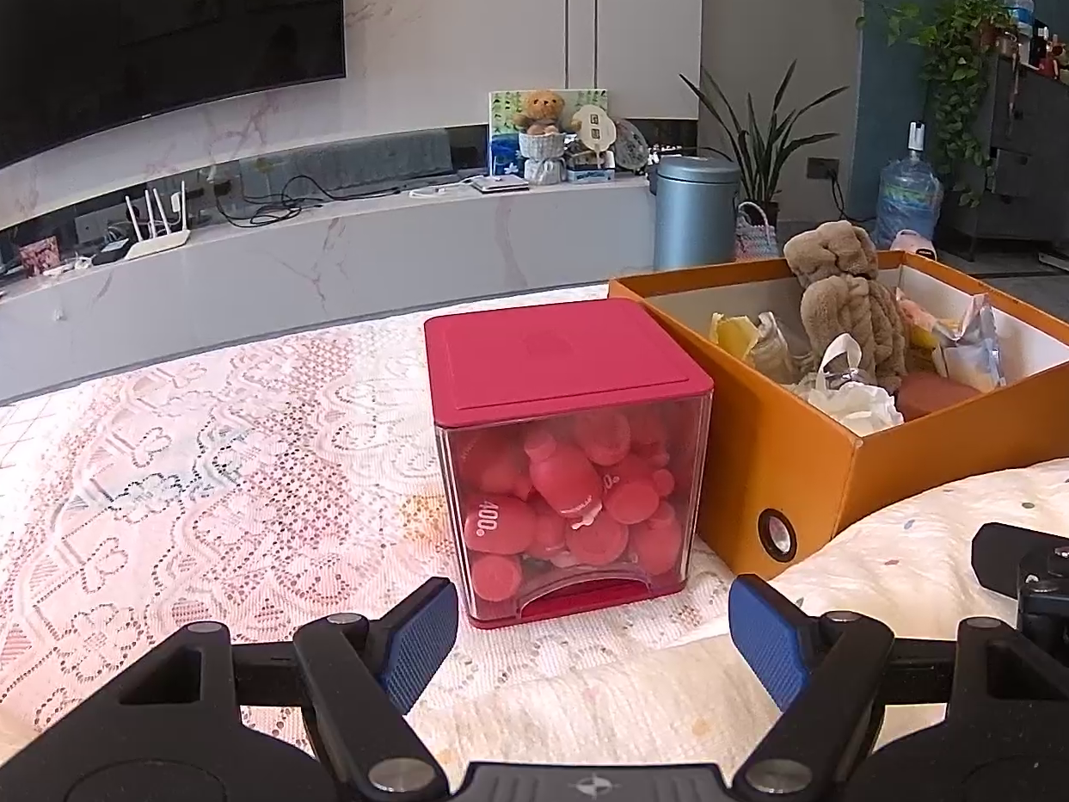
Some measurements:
Width-wise, the pink box at pixel (568, 414) comes in at 0.112 m.
From where the picture was taken, the pink box at pixel (568, 414) is about 0.250 m away.
